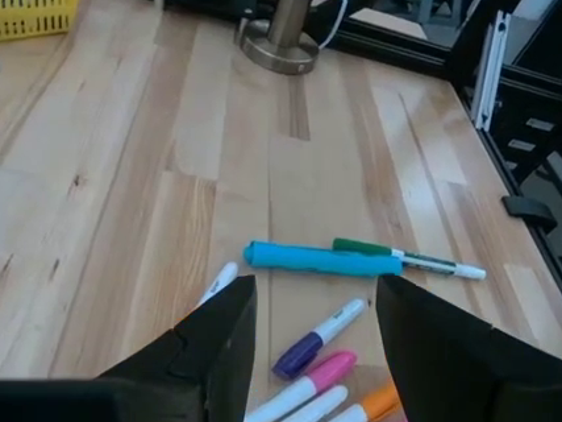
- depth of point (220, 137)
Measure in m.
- 0.392 m
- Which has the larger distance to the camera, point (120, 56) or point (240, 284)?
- point (120, 56)
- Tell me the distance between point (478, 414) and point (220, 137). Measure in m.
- 0.354 m
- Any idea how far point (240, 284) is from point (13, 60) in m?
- 0.397 m
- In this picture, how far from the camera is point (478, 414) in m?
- 0.062 m
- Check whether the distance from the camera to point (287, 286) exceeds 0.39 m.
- no
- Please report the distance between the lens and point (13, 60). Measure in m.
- 0.383 m
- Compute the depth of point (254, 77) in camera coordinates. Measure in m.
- 0.479 m
